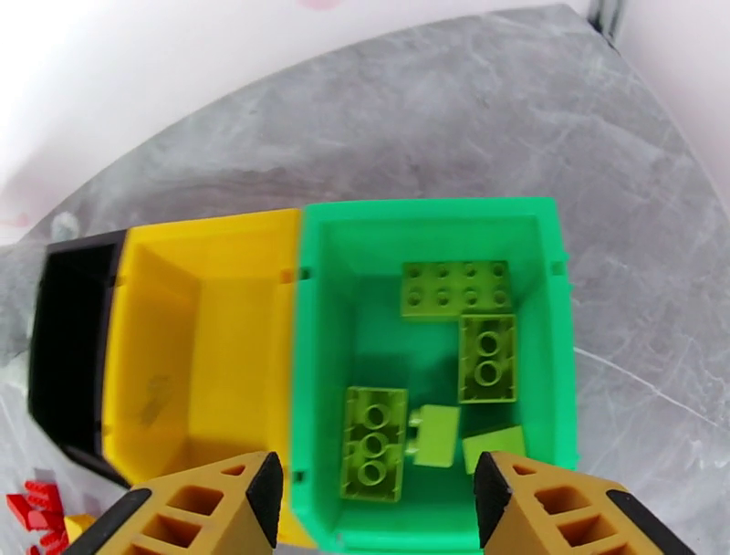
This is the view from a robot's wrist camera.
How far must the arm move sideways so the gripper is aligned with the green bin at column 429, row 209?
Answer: The sideways correction needed to align the end effector with the green bin at column 429, row 209 is 22 mm right.
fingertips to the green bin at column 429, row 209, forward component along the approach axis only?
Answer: The approach depth from the fingertips to the green bin at column 429, row 209 is about 108 mm.
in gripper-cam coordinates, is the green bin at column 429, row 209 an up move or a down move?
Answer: Aiming the end effector at the green bin at column 429, row 209 requires, in the camera image, a move up.
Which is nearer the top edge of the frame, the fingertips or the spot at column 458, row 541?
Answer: The fingertips are closer to the top edge than the spot at column 458, row 541.
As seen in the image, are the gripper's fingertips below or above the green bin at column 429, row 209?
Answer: The gripper's fingertips appear below the green bin at column 429, row 209 in the image.
